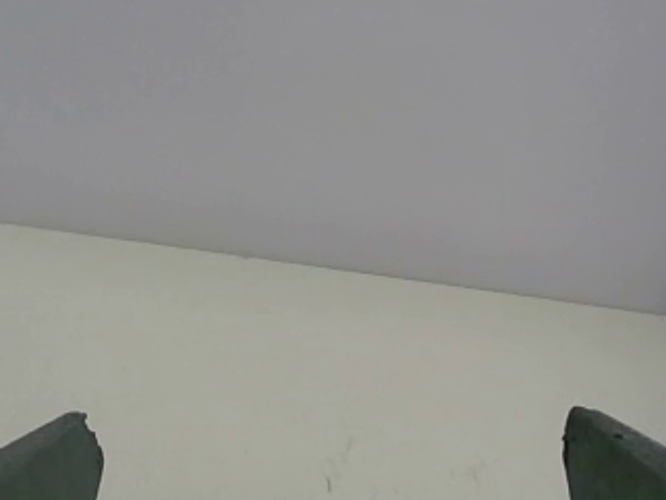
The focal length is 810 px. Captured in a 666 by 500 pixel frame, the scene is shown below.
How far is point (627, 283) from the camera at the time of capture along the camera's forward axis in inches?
29.60

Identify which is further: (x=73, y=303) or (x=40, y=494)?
(x=73, y=303)

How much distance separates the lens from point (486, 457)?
545 millimetres

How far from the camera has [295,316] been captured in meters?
0.683

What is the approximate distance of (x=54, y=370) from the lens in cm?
58.7

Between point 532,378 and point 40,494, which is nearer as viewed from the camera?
point 40,494

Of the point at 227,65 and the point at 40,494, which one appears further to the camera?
the point at 227,65

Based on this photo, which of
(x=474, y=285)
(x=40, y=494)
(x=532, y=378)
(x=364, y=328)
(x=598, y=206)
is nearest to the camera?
(x=40, y=494)

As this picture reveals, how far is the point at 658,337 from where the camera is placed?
0.711 m

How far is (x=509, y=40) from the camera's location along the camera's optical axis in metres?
0.664

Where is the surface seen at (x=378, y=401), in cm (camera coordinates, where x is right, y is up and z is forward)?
(3.4, -11.2, 59.1)

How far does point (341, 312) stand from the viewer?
697 millimetres

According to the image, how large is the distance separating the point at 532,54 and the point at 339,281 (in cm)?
25.3

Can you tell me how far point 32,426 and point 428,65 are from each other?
413 mm

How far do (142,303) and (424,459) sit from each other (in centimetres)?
27.7

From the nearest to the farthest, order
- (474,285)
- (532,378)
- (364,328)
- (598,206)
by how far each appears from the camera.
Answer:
(532,378) < (364,328) < (598,206) < (474,285)

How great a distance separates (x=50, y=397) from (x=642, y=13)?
52.8 cm

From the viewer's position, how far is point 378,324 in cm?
68.6

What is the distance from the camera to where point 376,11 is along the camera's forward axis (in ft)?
2.175

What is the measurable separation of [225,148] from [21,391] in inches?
11.08

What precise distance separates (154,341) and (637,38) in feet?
1.469

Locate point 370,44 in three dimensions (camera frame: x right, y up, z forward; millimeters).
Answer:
(30, 165, 675)

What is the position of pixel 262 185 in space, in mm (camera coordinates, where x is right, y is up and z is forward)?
(-64, 57, 745)
